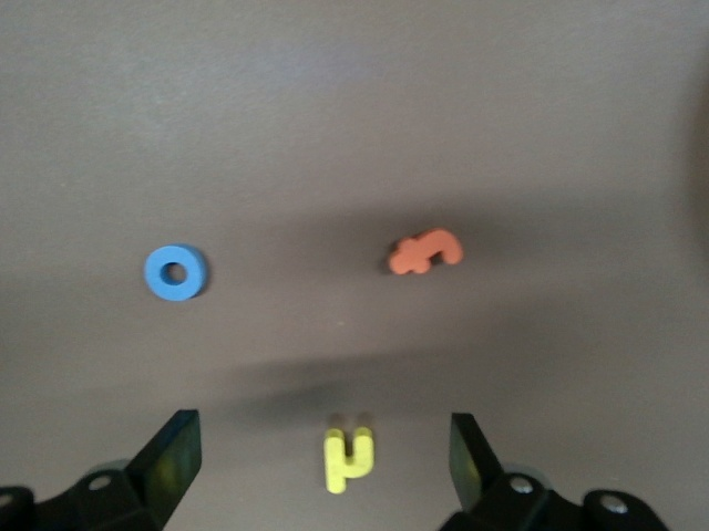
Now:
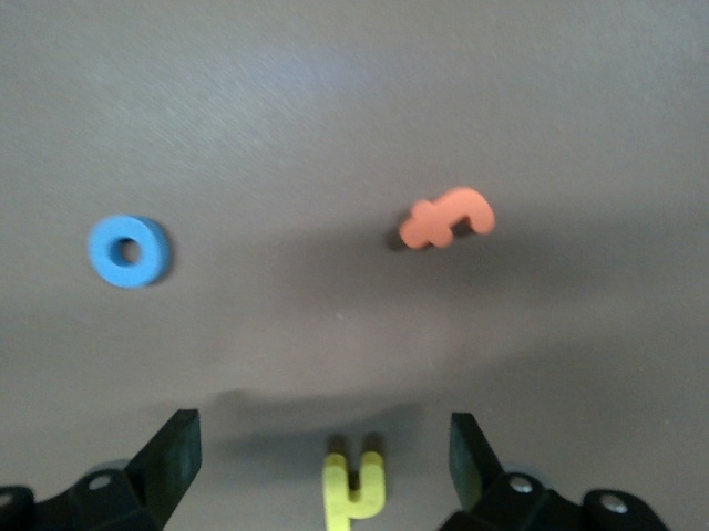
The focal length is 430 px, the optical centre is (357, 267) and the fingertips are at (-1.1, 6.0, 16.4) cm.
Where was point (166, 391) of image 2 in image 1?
[198, 379]
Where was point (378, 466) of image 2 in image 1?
[368, 437]
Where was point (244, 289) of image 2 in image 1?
[265, 301]
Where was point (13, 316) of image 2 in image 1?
[76, 321]
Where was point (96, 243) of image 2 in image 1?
[150, 267]
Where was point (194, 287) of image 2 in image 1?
[226, 299]
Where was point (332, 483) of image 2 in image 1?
[332, 451]
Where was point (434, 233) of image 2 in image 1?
[416, 263]
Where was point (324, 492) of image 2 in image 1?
[325, 457]
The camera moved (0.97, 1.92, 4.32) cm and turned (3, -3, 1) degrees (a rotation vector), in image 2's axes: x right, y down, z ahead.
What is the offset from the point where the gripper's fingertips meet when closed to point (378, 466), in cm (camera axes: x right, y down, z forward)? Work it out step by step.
Same point in image 1: (368, 437)
Lens distortion: small
Without the rotation = (368, 437) rotated by (-3, 3, -1) degrees = (394, 464)
Shift in x = 394 - 378 = 16 px
Pixels from centre = 394 - 357 = 37 px
Depth = (focal length * move right - pixels from centre * move ahead) / shift = (430 * 0.97 - 37 * 4.32) / 16 = (417.1 - 159.84) / 16 = 257.26 / 16 = 16.1 cm
Right of the camera = (x - centre x) * depth / focal length = (378 - 357) * 16.1 / 430 = 0.8 cm
Down from the camera = (y - centre y) * depth / focal length = (466 - 267) * 16.1 / 430 = 7.5 cm
From the fingertips = (right, down, depth) - fingertips = (0.8, 7.5, 16.1) - (-1.1, 6.0, 16.4) = (1.9, 1.5, -0.3) cm
Between the fingers? maybe
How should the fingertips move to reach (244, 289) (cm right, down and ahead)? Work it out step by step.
Same point in image 1: (265, 301)
Lens distortion: small
Without the rotation = (265, 301) rotated by (-3, 3, -1) degrees = (289, 325)
Shift in x = 289 - 244 = 45 px
Pixels from centre = 289 - 357 = -68 px
Depth = (focal length * move right - pixels from centre * move ahead) / shift = (430 * 0.97 - (-68) * 4.32) / 45 = (417.1 - (-293.76)) / 45 = 710.86 / 45 = 15.8 cm
Right of the camera = (x - centre x) * depth / focal length = (244 - 357) * 15.8 / 430 = -4.2 cm
Down from the camera = (y - centre y) * depth / focal length = (289 - 267) * 15.8 / 430 = 0.8 cm
From the fingertips = (right, down, depth) - fingertips = (-4.2, 0.8, 15.8) - (-1.1, 6.0, 16.4) = (-3.1, -5.2, -0.6) cm
Between the fingers? no
